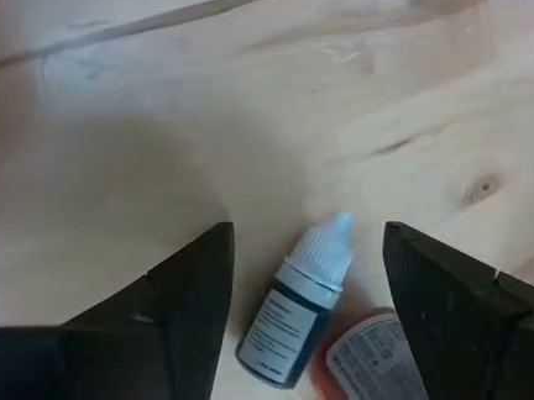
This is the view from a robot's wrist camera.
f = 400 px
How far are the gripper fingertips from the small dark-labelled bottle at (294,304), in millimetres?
17 mm
